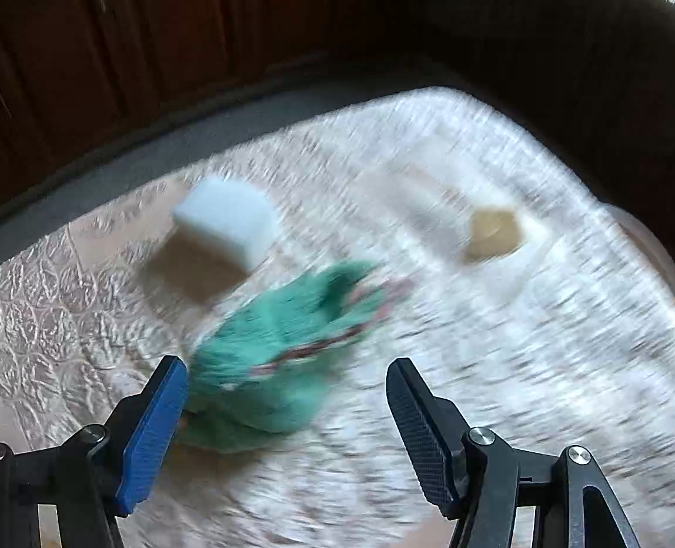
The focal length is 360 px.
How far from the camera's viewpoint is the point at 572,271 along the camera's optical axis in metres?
0.226

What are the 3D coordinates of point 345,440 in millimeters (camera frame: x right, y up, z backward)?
(6, -82, -165)

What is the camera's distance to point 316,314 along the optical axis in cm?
16.5

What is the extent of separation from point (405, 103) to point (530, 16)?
1.103m

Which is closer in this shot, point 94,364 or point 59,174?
point 94,364

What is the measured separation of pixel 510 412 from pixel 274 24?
4.193 ft

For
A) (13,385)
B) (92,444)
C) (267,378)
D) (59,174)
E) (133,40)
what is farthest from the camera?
(59,174)

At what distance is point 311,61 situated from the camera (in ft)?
4.007

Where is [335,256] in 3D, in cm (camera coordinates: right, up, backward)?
(-0.1, 1.1, -22.3)

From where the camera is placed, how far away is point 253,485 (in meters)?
0.150

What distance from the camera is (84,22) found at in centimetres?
62.8

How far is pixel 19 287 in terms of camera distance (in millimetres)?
191

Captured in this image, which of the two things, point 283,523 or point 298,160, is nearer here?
point 283,523

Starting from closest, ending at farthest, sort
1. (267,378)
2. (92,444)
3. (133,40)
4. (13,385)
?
(92,444) < (267,378) < (13,385) < (133,40)

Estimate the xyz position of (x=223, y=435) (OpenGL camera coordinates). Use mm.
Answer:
(-48, -70, -140)

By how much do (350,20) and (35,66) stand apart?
1110mm

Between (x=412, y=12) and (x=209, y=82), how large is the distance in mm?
941

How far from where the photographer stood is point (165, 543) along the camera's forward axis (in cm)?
12.7

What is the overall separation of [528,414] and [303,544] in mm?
136

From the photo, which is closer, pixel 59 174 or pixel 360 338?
pixel 360 338

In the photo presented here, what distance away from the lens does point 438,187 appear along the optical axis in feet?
0.854

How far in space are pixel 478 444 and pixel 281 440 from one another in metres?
0.116

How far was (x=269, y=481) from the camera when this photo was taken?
15.2 cm
